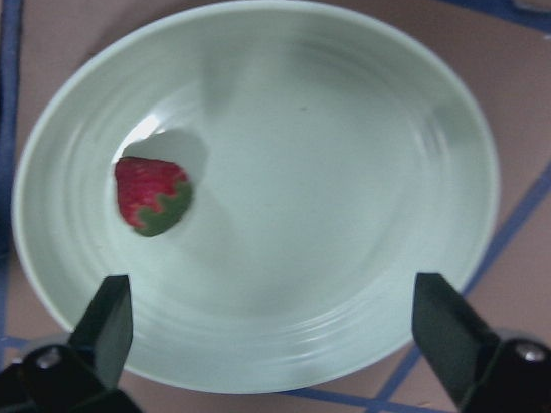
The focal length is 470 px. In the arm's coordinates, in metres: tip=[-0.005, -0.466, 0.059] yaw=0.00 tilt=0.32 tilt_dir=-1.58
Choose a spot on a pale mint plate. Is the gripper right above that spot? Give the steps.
Pale mint plate: at (335, 149)
Going straight down, the gripper lands at: (266, 195)
Error right in the picture ≈ 0.028 m
Error up in the picture ≈ 0.022 m
Picture right, in the arm's axes = (cos(yaw), sin(yaw)) = (cos(0.00), sin(0.00)) = (1.000, 0.000)
Picture up, in the arm's axes = (-sin(yaw), cos(yaw)) = (0.000, 1.000)
Move = error right × picture right + error up × picture up = 0.028 × (1.000, 0.000) + 0.022 × (0.000, 1.000) = (0.028, 0.022) m
New position = tip + move = (-0.005, -0.466) + (0.028, 0.022) = (0.023, -0.444) m
Distance to move = √(0.028² + 0.022²) = 0.036 m
Lined up (within 0.02 m)? 0.036 ≥ 0.02, so no
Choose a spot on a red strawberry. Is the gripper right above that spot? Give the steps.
Red strawberry: at (154, 187)
Going straight down, the gripper lands at: (266, 195)
Error right in the picture ≈ -0.044 m
Error up in the picture ≈ 0.018 m
Picture right, in the arm's axes = (cos(yaw), sin(yaw)) = (cos(0.00), sin(0.00)) = (1.000, 0.000)
Picture up, in the arm's axes = (-sin(yaw), cos(yaw)) = (0.000, 1.000)
Move = error right × picture right + error up × picture up = -0.044 × (1.000, 0.000) + 0.018 × (0.000, 1.000) = (-0.044, 0.018) m
New position = tip + move = (-0.005, -0.466) + (-0.044, 0.018) = (-0.049, -0.448) m
Distance to move = √((-0.044)² + 0.018²) = 0.048 m
Lined up (within 0.02 m)? 0.048 ≥ 0.02, so no
